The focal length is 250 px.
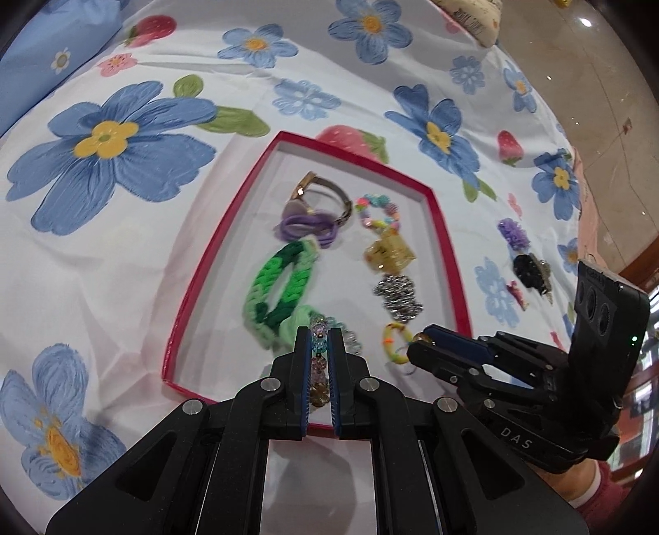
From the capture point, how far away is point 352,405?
7.0cm

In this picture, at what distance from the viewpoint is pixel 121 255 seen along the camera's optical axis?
0.142m

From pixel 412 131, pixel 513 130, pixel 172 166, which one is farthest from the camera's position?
pixel 513 130

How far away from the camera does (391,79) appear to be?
40.2cm

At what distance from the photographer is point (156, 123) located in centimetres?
21.6

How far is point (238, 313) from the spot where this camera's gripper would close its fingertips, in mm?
57

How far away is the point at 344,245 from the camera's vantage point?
0.226m

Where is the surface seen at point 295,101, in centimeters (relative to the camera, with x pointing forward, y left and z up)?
(34.3, 3.6, 27.2)

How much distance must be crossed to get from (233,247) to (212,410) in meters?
0.133

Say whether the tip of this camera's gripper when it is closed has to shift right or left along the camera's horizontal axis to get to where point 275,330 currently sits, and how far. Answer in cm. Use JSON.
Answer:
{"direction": "left", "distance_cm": 2.6}

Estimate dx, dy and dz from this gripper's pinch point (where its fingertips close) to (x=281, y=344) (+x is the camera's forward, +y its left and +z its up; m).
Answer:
(0.023, 0.022, -0.011)

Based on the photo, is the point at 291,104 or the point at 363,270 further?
the point at 291,104

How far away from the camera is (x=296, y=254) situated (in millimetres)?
188

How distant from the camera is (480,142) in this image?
1.646 feet

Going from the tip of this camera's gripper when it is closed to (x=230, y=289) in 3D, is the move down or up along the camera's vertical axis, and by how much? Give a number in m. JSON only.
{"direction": "up", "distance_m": 0.022}

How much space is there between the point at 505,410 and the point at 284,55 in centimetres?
54.3

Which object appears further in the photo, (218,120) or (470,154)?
(470,154)

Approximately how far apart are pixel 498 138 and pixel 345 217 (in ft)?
2.025

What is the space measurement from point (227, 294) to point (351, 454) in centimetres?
13.0

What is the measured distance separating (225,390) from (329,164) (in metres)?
0.263

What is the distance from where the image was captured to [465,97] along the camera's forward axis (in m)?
0.431

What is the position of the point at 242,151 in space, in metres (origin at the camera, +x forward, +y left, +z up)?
(0.249, 0.082, 0.131)

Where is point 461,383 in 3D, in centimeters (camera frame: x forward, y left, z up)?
(12.2, -8.6, -6.7)

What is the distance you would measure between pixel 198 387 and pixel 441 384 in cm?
17.9

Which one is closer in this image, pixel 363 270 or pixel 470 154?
pixel 363 270

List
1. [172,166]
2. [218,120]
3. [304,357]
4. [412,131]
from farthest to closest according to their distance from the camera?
[412,131] > [218,120] > [172,166] > [304,357]

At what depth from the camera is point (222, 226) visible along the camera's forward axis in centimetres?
16.4
